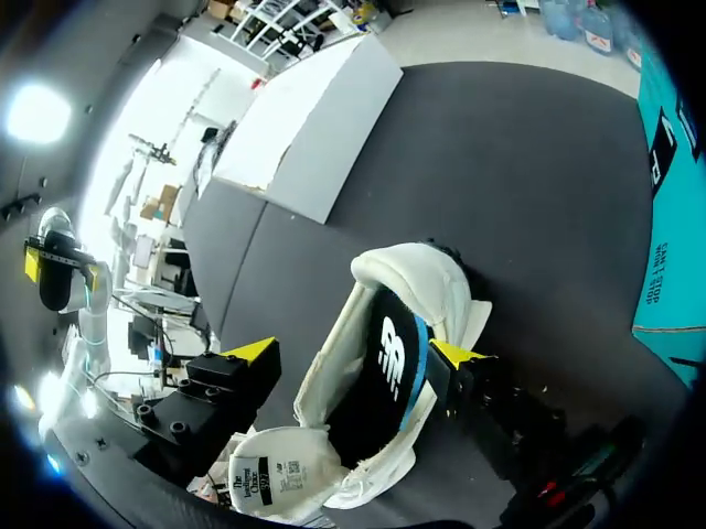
Q: Find the distance between the point at [523, 235] and the camera. (Unit: cm) Digits only.
A: 15.9
Q: depth of the point at [210, 389]
(Unit: cm) Digits only.
A: 6.1
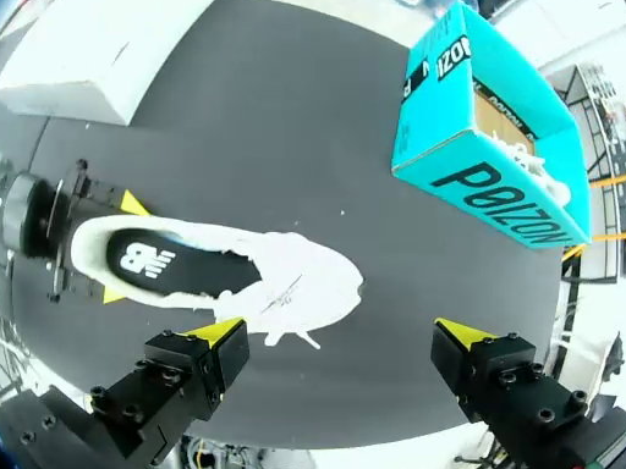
Q: Find the distance between the point at [275, 374] and the camera. (Unit: cm) Digits only.
A: 28.5
Q: depth of the shoe at [230, 277]
(Unit: cm) Digits only.
A: 27.8
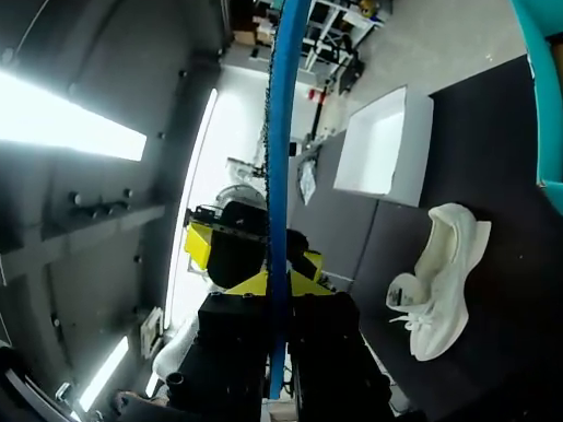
Q: Find the distance between the point at [199, 153] and the camera. (Unit: cm) Digits only.
A: 455.9
Q: depth of the blue-edged insole at [281, 127]
(Unit: cm) Digits only.
A: 6.9
